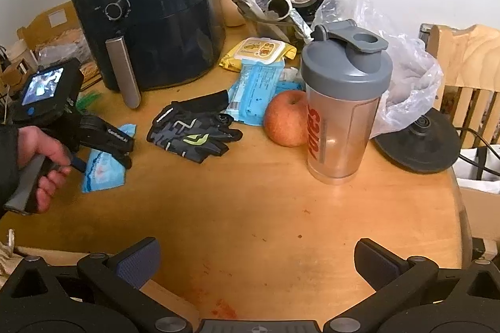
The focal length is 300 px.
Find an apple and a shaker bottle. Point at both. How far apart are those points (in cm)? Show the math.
Apple: pixel (285, 113), depth ≈ 37.3 cm
Shaker bottle: pixel (345, 69), depth ≈ 23.5 cm
Difference in the image plane ≈ 4.1 cm
Depth difference = 37.3 - 23.5 = 13.8 cm
Straight-line distance = √(difference in the image plane² + depth difference²) = √(4.1² + 13.8²) = 14.4 cm
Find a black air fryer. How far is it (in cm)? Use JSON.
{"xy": [147, 6], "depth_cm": 38.4}
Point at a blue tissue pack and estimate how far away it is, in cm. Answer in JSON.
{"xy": [104, 173], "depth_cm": 40.0}
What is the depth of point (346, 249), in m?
0.313
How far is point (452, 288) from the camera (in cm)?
8.0
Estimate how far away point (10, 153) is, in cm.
21.1
